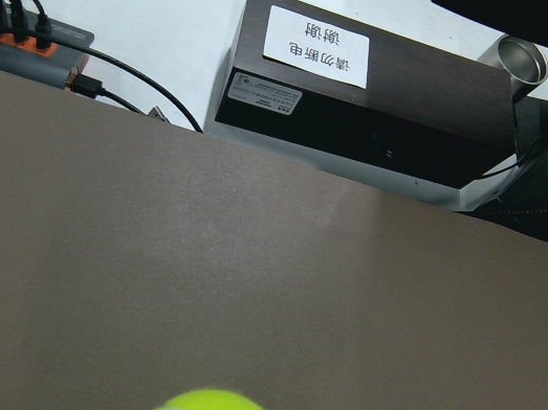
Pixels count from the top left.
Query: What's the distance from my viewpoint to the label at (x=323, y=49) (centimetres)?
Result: That's 36.2 centimetres.
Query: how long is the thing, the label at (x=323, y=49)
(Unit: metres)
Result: I'd put the label at (x=323, y=49) at 0.081 metres.
